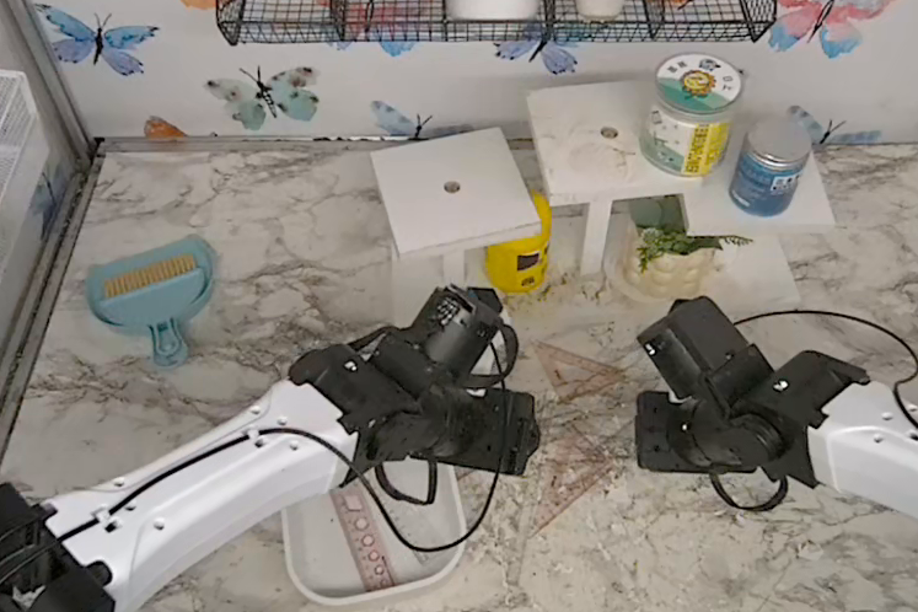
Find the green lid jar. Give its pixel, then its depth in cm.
(688, 127), 84.1 cm
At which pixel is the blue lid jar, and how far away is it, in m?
(765, 176), 0.904 m
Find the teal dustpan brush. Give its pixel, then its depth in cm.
(138, 294), 107.3 cm
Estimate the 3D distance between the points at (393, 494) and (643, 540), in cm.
33.9
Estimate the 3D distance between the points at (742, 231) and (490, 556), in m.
0.41
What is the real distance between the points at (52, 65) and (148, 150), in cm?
16.4
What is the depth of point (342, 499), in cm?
92.4
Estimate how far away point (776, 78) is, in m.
1.19
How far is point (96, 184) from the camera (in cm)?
120.0
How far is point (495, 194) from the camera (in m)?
0.97
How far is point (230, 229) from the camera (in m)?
1.15
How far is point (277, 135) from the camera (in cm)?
127.8
